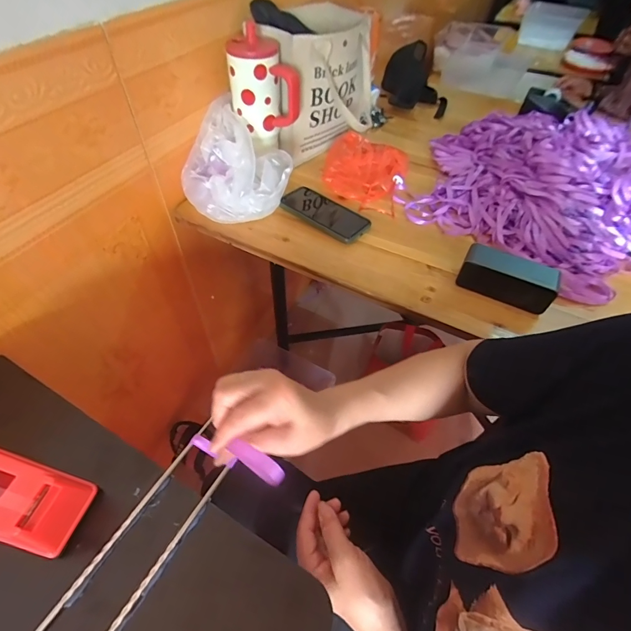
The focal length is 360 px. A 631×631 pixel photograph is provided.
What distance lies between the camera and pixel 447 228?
65.4 cm

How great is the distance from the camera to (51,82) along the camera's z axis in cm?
43.1

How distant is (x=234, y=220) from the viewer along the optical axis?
0.64m

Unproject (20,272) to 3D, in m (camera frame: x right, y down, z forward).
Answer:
(-0.388, -0.057, 0.480)

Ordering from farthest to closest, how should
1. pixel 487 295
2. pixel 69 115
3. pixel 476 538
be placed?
1. pixel 487 295
2. pixel 69 115
3. pixel 476 538

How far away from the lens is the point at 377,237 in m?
0.63

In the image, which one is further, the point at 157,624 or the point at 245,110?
the point at 245,110

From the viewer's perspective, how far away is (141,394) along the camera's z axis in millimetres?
832

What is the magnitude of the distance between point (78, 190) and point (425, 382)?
524mm

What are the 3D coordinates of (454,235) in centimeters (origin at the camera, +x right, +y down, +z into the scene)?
(24.6, -14.2, 64.4)

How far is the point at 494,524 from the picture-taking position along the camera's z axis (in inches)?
11.02

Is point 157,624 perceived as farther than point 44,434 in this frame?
No

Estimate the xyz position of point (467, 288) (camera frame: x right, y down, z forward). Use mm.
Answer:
(234, -42, 563)

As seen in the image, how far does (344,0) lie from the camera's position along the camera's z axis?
1289 millimetres

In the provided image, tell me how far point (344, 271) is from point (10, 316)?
18.57 inches

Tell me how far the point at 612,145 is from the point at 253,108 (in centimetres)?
72.1

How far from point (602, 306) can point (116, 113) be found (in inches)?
30.27

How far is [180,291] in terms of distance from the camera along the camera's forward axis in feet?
2.58

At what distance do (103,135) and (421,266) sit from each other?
1.661ft

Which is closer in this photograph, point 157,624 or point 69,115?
point 157,624

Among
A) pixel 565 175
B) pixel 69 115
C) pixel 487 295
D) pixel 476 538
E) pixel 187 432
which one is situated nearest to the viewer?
pixel 476 538

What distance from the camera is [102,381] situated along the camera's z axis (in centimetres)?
71.2

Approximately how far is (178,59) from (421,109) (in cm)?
64.0
